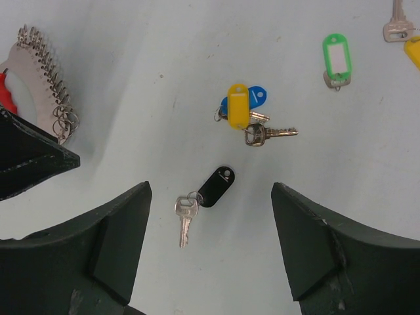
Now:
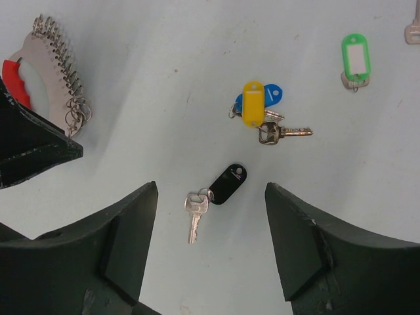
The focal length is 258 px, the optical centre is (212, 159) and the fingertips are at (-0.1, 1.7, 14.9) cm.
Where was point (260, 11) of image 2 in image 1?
[242, 14]
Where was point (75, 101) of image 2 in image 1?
[63, 110]
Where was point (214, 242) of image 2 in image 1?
[205, 245]
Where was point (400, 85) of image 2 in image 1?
[381, 82]
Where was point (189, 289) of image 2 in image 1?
[182, 293]
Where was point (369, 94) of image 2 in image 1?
[351, 93]
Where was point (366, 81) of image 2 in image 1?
[348, 79]
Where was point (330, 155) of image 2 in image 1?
[316, 154]
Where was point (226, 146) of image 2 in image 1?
[213, 149]
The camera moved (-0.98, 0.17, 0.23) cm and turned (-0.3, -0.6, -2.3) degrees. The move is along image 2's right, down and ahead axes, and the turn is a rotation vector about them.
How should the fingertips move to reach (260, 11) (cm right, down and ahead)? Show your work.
In image 1: (242, 14)
Lens distortion: small
Without the rotation = (242, 14) rotated by (0.3, 0.6, 2.3) degrees = (251, 13)
Parallax in x = 251 - 260 = -9 px, too small to triangulate
Estimated depth ≈ 27.4 cm
Right of the camera ≈ 5.1 cm
Down from the camera ≈ -15.9 cm
From the fingertips = (right, down, depth) - fingertips = (5.1, -15.9, 27.4) - (-0.1, 1.7, 14.9) = (5.2, -17.6, 12.5) cm
Would closing now pinch that exact spot? no
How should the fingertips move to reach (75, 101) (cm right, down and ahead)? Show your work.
In image 1: (63, 110)
Lens distortion: small
Without the rotation = (63, 110) rotated by (0.3, 0.6, 2.3) degrees = (69, 103)
Parallax in x = 69 - 75 = -6 px, too small to triangulate
Estimated depth ≈ 30.3 cm
Right of the camera ≈ -16.3 cm
Down from the camera ≈ -6.9 cm
From the fingertips = (right, down, depth) - fingertips = (-16.3, -6.9, 30.3) - (-0.1, 1.7, 14.9) = (-16.2, -8.6, 15.4) cm
Would closing now pinch that exact spot? no
